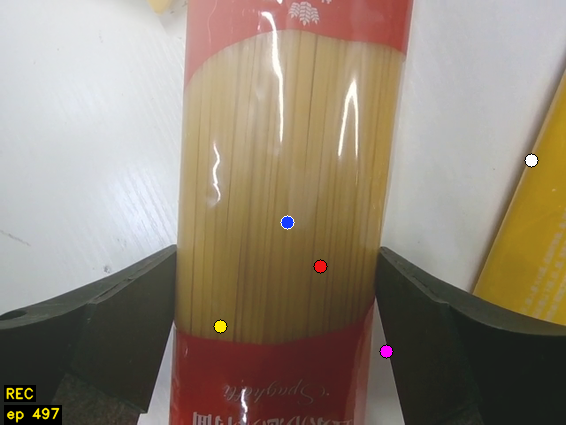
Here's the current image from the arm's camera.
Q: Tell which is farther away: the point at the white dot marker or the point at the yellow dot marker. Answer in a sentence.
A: Of the point at the white dot marker and the point at the yellow dot marker, the more distant from the viewpoint is the point at the white dot marker.
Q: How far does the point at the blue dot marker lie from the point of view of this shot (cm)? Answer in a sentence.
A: From the lens, the point at the blue dot marker is about 11.3 centimetres away.
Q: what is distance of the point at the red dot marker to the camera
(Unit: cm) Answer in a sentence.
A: The camera sees the point at the red dot marker at a depth of 11.7 centimetres.
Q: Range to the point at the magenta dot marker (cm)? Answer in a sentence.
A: The point at the magenta dot marker appears at a camera distance of 15.5 centimetres.
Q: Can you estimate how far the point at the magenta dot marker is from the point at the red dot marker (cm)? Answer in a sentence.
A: Between the point at the red dot marker and the point at the magenta dot marker, the distance is 6.7 centimetres.
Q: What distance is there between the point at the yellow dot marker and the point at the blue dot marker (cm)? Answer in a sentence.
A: The segment joining the point at the yellow dot marker and the point at the blue dot marker has a length of 4.2 centimetres.
